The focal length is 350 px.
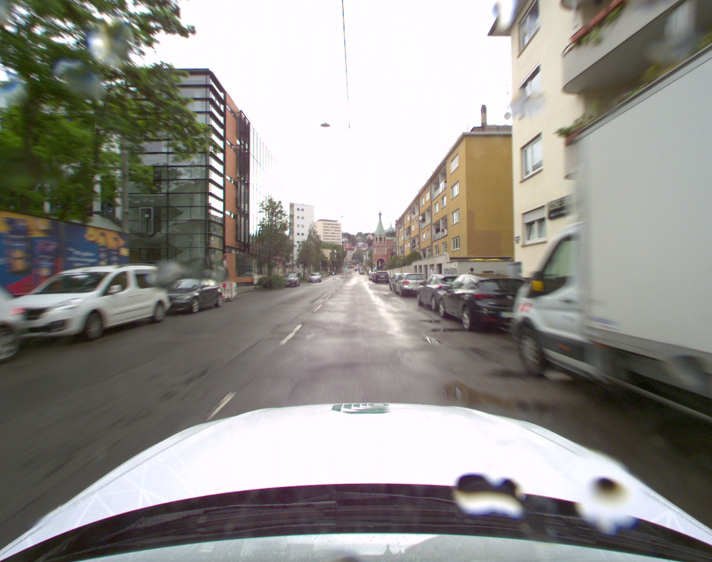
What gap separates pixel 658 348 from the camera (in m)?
2.93

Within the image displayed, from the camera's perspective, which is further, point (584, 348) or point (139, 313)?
point (139, 313)

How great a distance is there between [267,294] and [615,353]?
68.0 feet

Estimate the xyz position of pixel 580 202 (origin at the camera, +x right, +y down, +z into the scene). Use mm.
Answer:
(2482, -852, 3862)

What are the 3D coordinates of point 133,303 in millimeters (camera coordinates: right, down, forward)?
(-6040, 609, 9571)

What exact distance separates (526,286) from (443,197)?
4055 centimetres

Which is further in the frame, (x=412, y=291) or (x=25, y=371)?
(x=412, y=291)

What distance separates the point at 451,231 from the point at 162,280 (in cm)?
3229

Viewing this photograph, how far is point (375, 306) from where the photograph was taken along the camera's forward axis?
48.6 feet

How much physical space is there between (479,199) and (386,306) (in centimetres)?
2269

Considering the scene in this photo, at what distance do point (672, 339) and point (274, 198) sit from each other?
32956 millimetres

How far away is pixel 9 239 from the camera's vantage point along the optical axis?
1071 centimetres

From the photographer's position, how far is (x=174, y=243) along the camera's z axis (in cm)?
2864

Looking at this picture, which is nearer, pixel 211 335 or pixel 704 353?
pixel 704 353

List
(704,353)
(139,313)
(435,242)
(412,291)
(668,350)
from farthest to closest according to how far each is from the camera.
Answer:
(435,242) → (412,291) → (139,313) → (668,350) → (704,353)

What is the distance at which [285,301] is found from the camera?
16.9 m

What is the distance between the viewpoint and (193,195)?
92.0ft

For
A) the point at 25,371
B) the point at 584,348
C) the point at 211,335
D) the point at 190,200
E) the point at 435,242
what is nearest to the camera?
the point at 584,348

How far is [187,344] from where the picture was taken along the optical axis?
7.37 metres

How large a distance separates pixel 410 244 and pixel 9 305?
63.4 meters

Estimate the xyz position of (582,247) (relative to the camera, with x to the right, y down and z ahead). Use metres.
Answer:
(2.49, -0.37, 3.86)

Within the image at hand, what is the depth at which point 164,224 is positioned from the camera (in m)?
30.1

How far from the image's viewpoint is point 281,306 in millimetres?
14472
